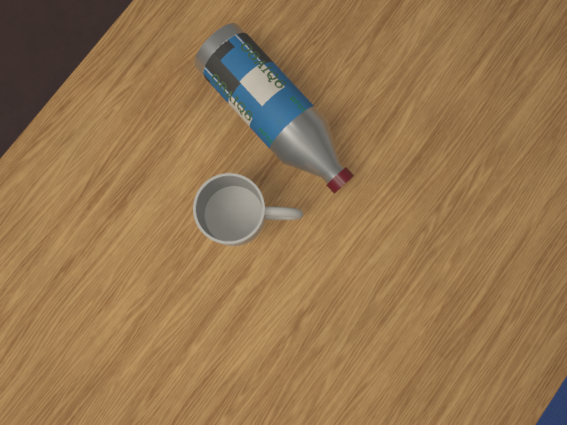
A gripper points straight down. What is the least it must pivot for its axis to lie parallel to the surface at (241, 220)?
90 degrees
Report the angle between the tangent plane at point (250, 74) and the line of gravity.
86 degrees
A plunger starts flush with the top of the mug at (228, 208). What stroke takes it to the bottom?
64mm
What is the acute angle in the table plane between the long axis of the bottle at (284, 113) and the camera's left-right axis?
48 degrees
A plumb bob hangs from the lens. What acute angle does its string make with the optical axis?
6 degrees
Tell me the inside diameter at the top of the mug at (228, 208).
67mm
